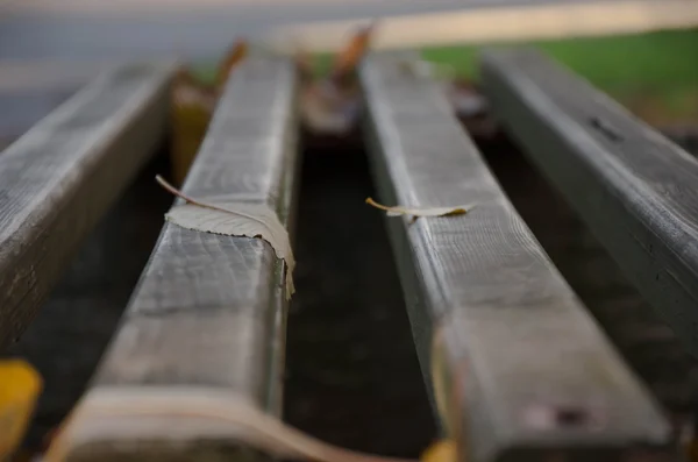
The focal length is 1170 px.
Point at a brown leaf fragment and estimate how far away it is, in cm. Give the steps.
Location: (420, 210)
Edges: (367, 203), (467, 212)
Size in the image = √((467 - 367)² + (212 - 203)²) = 100 px
Physical size ≈ 4.5 cm
Distance = focal length · physical size / size in the image = 1170 · 4.5 / 100 = 52.6 cm
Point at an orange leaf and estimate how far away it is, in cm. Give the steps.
Location: (353, 52)
Edges: (334, 79), (375, 22)
Size in the image = √((375 - 334)² + (79 - 22)²) = 70 px
Physical size ≈ 5.5 cm
Distance = focal length · physical size / size in the image = 1170 · 5.5 / 70 = 91.9 cm
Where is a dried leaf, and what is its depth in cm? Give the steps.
Location: (235, 225)
Edges: (156, 178), (292, 251)
Size in the image = √((292 - 156)² + (251 - 178)²) = 154 px
Physical size ≈ 6.9 cm
Distance = focal length · physical size / size in the image = 1170 · 6.9 / 154 = 52.4 cm
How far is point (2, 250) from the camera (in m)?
0.502
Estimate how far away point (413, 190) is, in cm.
56.7
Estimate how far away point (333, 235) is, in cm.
89.1
